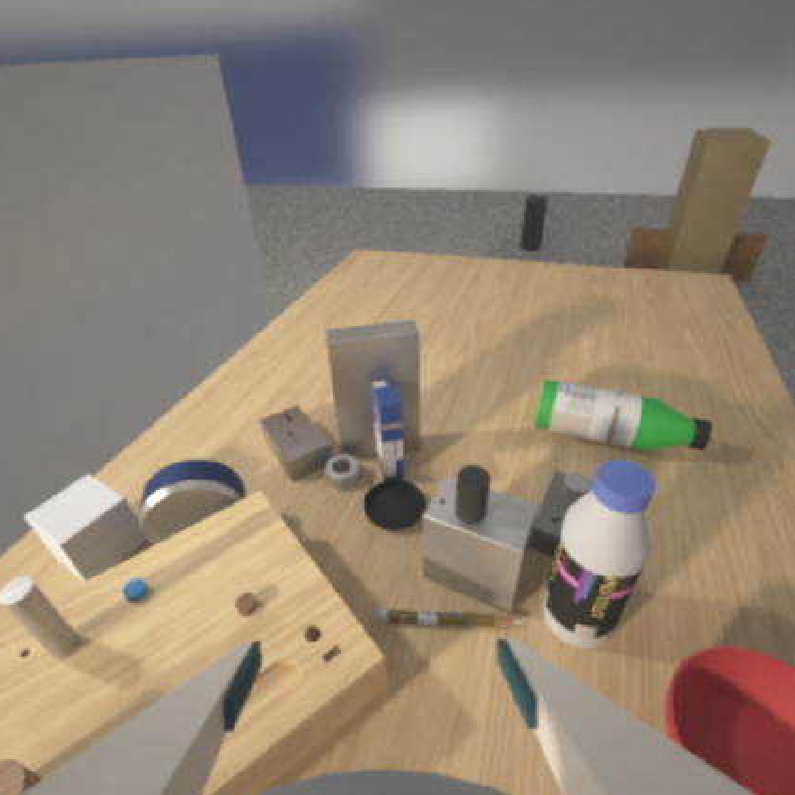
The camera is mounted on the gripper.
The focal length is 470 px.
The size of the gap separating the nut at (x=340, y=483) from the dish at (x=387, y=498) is 0.019 meters.
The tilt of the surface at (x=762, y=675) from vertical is 15°.
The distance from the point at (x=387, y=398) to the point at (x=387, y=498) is 0.100 meters.
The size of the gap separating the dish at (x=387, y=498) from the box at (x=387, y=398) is 0.006 meters.
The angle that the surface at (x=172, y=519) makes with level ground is 90°.
